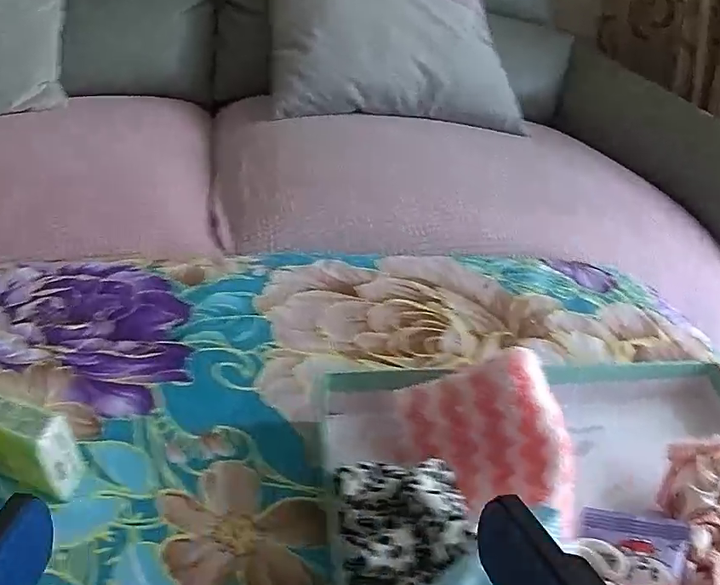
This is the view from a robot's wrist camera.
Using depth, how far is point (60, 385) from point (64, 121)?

approx. 513 mm

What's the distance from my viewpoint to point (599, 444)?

approx. 277 mm

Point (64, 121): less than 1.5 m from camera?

yep

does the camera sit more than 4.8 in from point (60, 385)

yep

